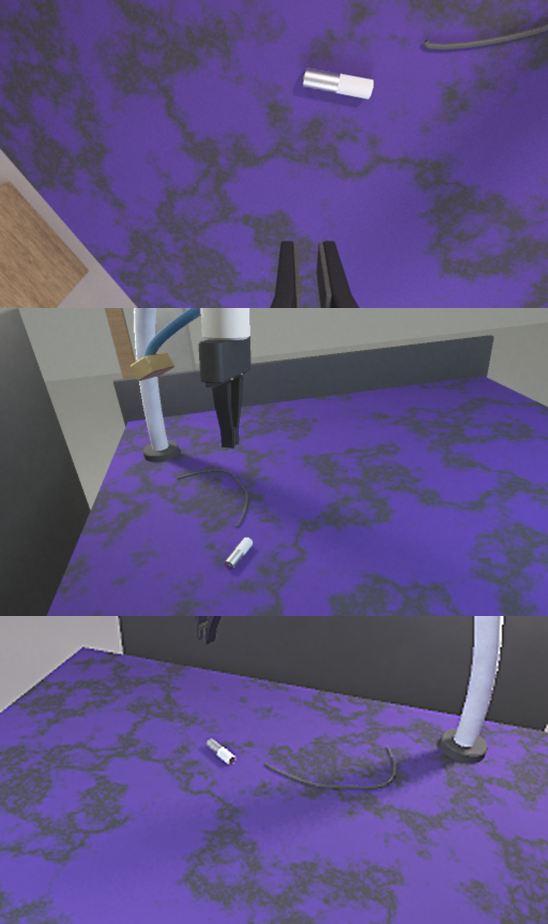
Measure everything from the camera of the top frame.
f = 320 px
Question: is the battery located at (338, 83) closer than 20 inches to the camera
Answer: yes

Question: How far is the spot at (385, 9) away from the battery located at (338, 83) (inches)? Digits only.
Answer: 3.0

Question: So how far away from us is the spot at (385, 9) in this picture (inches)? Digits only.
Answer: 11.2

